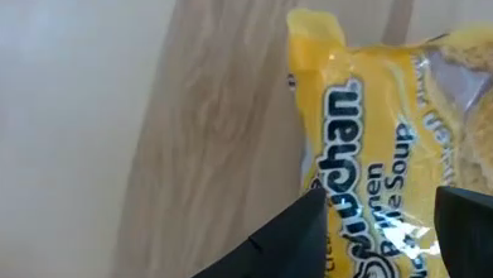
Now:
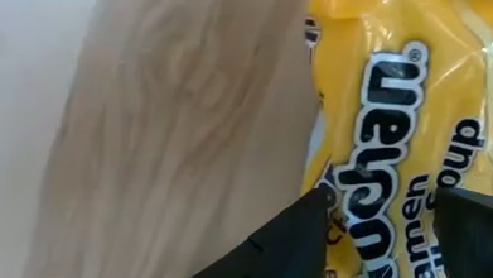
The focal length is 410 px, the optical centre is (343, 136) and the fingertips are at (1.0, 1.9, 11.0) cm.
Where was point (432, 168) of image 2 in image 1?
[385, 159]
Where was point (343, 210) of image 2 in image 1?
[324, 186]
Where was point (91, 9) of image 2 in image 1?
[151, 84]
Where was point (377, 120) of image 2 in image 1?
[336, 127]
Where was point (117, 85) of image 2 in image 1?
[170, 129]
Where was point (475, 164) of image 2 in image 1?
[413, 154]
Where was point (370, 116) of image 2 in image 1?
[331, 125]
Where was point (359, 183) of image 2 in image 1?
[332, 168]
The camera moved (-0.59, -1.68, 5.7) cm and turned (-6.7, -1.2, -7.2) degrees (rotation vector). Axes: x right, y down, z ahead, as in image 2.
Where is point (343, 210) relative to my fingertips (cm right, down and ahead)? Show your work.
Same point in image 1: (324, 186)
Lens distortion: small
Without the rotation = (324, 186) rotated by (6.7, 1.2, 7.2) degrees = (330, 136)
Parallax in y = 136 − 210 = -74 px
Pixels from centre = 136 − 136 = 0 px
Depth = (focal length × move down − pixels from centre × move ahead) ÷ parallax = (410 × (-1.68) − 0 × 5.7) ÷ (-74) = (-688.8 − 0) ÷ (-74) = -688.8 ÷ (-74) = 9.3 cm
Right of the camera = (x − centre x) × depth ÷ focal length = (343 − 343) × 9.3 ÷ 410 = 0.0 cm
Down from the camera = (y − centre y) × depth ÷ focal length = (210 − 136) × 9.3 ÷ 410 = 1.7 cm
Offset = (right, down, depth) − fingertips = (0.0, 1.7, 9.3) − (1.0, 1.9, 11.0) = (-1.0, -0.2, -1.7) cm
Between the fingers? yes
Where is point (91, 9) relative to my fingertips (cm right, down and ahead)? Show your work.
Same point in image 1: (151, 84)
Lens distortion: small
Without the rotation = (151, 84) rotated by (6.7, 1.2, 7.2) degrees = (168, 11)
Parallax in x = 168 − 91 = 77 px
Pixels from centre = 168 − 343 = -175 px
Depth = (focal length × move right − pixels from centre × move ahead) ÷ parallax = (410 × (-0.59) − (-175) × 5.7) ÷ 77 = (-241.9 − (-997.5)) ÷ 77 = 755.6 ÷ 77 = 9.8 cm
Right of the camera = (x − centre x) × depth ÷ focal length = (91 − 343) × 9.8 ÷ 410 = -6.0 cm
Down from the camera = (y − centre y) × depth ÷ focal length = (9 − 136) × 9.8 ÷ 410 = -3.0 cm
Offset = (right, down, depth) − fingertips = (-6.0, -3.0, 9.8) − (1.0, 1.9, 11.0) = (-7.0, -4.9, -1.2) cm
Between the fingers? no
